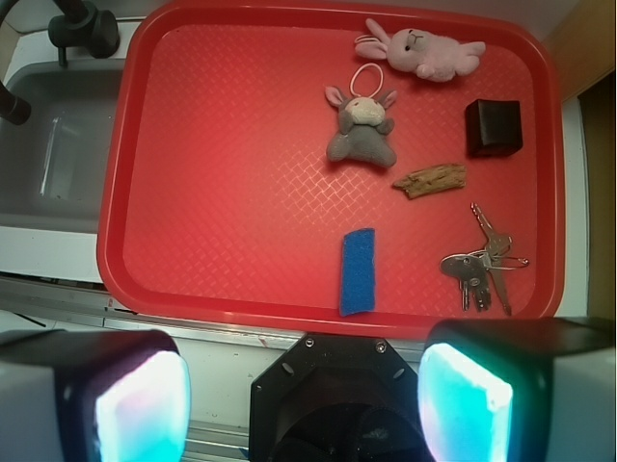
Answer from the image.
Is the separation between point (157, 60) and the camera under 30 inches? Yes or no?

yes

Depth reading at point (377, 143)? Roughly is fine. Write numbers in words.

ten inches

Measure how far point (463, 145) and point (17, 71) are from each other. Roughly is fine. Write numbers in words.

eighteen inches

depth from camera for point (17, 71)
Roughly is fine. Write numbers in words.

twelve inches

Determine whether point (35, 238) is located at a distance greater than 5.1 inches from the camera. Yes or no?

yes

